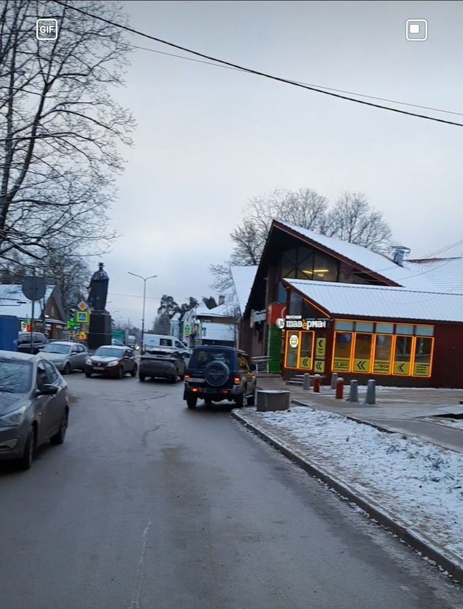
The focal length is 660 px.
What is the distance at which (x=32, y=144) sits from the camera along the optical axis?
60.3 feet

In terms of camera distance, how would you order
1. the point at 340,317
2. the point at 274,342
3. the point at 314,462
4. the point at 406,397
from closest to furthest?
1. the point at 314,462
2. the point at 406,397
3. the point at 340,317
4. the point at 274,342

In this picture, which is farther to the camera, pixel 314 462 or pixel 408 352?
pixel 408 352

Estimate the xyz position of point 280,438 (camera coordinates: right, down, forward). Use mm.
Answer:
(1020, 2760, 13656)

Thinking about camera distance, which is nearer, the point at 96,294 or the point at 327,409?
the point at 327,409

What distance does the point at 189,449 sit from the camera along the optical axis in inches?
472

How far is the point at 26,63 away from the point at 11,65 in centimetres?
58

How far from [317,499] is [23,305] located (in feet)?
205

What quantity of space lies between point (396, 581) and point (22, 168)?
16059 mm

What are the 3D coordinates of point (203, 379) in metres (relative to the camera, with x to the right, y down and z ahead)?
(-0.81, 2.20, 19.25)

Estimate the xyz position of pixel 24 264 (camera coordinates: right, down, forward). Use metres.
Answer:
(-6.25, -1.21, 19.95)

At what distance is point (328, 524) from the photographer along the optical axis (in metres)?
7.31

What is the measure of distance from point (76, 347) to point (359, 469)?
24846 mm

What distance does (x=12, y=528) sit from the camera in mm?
6438

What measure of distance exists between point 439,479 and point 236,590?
4950 millimetres

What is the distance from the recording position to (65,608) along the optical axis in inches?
179

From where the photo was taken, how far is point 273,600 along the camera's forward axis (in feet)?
16.1

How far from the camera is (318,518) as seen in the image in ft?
24.8

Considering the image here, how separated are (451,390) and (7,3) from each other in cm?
2455

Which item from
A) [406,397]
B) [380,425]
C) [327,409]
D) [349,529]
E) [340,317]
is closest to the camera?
[349,529]

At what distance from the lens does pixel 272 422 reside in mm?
16438

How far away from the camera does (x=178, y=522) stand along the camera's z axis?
22.7 feet

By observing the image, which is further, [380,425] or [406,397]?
[406,397]
